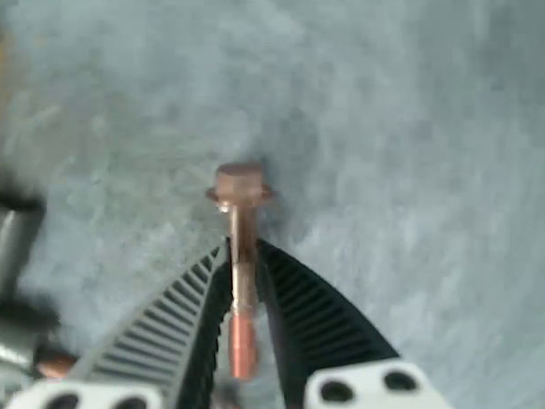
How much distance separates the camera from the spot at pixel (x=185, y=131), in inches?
4.8 inches

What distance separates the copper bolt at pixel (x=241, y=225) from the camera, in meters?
0.120 meters

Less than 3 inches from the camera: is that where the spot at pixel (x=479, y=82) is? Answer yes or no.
no

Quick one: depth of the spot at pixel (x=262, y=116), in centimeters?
11.7 centimeters

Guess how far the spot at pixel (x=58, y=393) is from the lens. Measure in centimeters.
7.2 centimeters

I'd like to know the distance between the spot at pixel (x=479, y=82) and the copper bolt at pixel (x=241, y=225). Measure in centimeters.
7.5 centimeters

